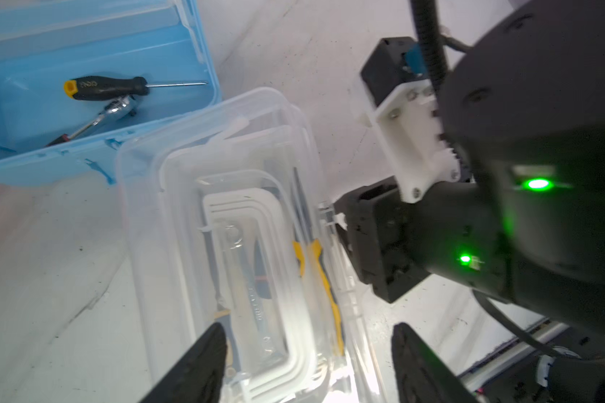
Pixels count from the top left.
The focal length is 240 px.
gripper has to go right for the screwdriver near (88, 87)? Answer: no
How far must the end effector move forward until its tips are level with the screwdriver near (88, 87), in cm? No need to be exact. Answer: 26 centimetres
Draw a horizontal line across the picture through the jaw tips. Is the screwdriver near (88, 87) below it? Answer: no
